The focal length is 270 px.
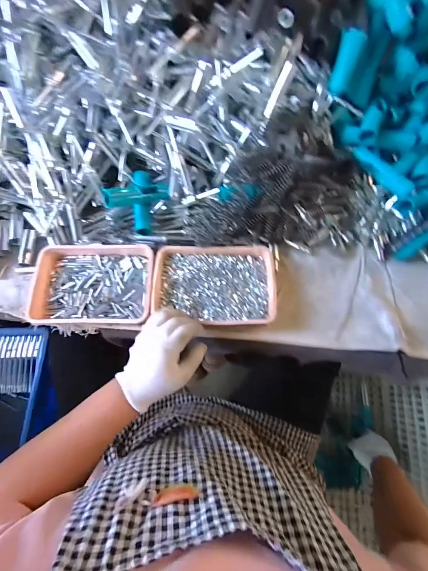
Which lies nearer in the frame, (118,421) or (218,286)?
(118,421)

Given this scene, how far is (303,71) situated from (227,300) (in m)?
0.41

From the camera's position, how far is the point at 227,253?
0.49 metres

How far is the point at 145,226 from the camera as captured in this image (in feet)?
1.64

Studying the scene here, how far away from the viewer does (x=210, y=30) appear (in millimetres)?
453

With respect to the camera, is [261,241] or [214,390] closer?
[261,241]

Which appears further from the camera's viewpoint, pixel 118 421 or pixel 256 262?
pixel 256 262

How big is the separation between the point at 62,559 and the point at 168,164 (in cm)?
52.3

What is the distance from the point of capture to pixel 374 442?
2.097ft

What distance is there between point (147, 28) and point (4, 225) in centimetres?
44.5

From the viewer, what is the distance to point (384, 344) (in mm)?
437

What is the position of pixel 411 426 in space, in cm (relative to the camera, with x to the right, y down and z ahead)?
(59.4, 42.5, 81.3)

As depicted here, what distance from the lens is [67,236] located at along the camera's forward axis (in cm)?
51.5

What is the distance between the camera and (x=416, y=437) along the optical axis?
0.79 metres

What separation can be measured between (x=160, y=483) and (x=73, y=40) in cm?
66.8

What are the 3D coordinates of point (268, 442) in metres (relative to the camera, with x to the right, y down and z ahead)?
(0.101, 0.293, 0.504)

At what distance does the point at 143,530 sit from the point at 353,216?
1.773 feet

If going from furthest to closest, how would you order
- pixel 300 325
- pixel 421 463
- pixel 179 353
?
pixel 421 463 > pixel 300 325 > pixel 179 353

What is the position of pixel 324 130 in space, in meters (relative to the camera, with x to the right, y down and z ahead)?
(0.213, -0.299, 0.520)

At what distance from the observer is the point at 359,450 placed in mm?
625

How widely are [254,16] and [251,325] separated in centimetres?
50.1

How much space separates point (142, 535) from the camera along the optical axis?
20.5 cm

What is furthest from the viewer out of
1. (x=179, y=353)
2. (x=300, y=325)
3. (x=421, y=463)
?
(x=421, y=463)
